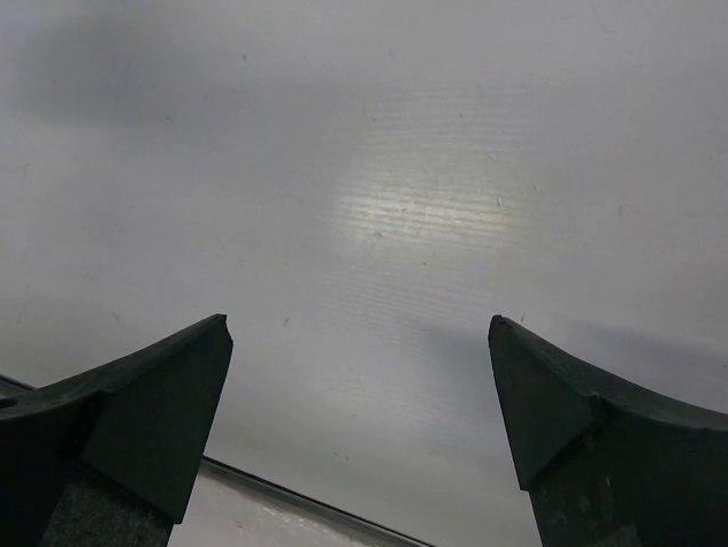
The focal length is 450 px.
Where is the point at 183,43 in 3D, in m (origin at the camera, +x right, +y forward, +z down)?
(-0.131, 0.326, -0.167)

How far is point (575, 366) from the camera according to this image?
9.8 cm

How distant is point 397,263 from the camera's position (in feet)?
0.848

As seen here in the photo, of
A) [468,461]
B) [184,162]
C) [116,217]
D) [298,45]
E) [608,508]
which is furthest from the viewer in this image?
[116,217]

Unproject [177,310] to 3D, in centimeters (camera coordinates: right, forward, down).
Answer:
(-13.6, 33.3, 2.7)

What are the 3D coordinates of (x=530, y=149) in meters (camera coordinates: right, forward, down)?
(0.085, 0.226, -0.063)

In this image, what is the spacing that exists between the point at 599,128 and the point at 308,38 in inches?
7.11

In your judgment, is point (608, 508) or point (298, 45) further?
point (298, 45)

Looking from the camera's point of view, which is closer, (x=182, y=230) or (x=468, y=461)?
(x=468, y=461)

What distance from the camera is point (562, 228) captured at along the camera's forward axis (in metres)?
0.220

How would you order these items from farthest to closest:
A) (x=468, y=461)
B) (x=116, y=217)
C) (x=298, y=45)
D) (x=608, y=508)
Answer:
(x=116, y=217)
(x=298, y=45)
(x=468, y=461)
(x=608, y=508)

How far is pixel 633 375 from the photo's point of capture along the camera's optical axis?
0.683ft

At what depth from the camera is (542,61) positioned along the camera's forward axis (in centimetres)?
22.3

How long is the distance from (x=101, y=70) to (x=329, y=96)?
0.217 meters

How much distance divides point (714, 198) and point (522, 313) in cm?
9.8

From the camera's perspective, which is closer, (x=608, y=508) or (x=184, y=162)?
(x=608, y=508)

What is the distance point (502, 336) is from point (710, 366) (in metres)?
0.131

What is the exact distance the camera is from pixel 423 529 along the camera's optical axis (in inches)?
10.03

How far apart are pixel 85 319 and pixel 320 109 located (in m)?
0.267

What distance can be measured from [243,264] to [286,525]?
17.1cm

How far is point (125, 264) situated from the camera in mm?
356

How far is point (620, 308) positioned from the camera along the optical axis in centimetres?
21.0

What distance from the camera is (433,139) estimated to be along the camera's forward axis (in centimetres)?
24.8
